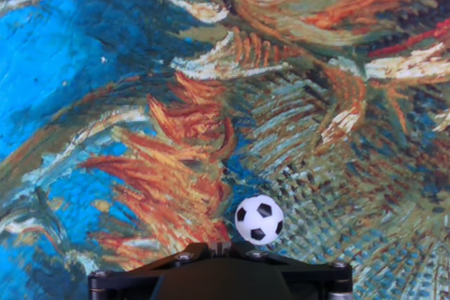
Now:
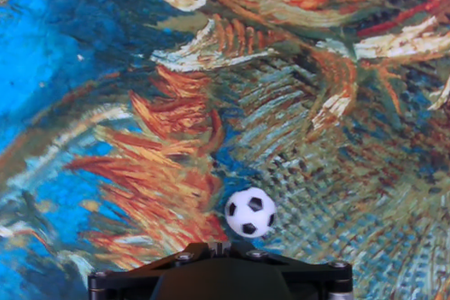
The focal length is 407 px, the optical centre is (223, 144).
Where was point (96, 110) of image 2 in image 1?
[114, 111]
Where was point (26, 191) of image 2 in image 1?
[39, 187]
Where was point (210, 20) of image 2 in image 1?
[230, 32]
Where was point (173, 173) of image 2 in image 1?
[185, 178]
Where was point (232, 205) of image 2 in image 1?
[242, 210]
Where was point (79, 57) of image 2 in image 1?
[103, 59]
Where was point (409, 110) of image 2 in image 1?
[415, 130]
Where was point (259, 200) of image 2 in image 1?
[268, 206]
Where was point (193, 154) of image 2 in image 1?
[205, 159]
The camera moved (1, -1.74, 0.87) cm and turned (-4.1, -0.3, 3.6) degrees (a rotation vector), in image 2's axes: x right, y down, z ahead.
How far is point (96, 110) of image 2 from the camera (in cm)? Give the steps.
Same point in image 1: (114, 111)
Lens distortion: small
Without the rotation = (114, 111) rotated by (4.1, 0.3, -3.6) degrees = (113, 88)
Parallax in y = 88 - 110 = -22 px
Pixels from centre = 88 - 144 = -56 px
Depth = (focal length * move down - pixels from centre * move ahead) / parallax = (407 * (-1.74) - (-56) * 0.87) / (-22) = (-708.18 - (-48.72)) / (-22) = -659.46 / (-22) = 30.0 cm
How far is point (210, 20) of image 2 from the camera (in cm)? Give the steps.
Same point in image 1: (230, 32)
Lens distortion: small
Without the rotation = (230, 32) rotated by (4.1, 0.3, -3.6) degrees = (224, 0)
Parallax in y = 0 - 20 = -20 px
Pixels from centre = 0 - 144 = -144 px
Depth = (focal length * move down - pixels from centre * move ahead) / parallax = (407 * (-1.74) - (-144) * 0.87) / (-20) = (-708.18 - (-125.28)) / (-20) = -582.9 / (-20) = 29.1 cm
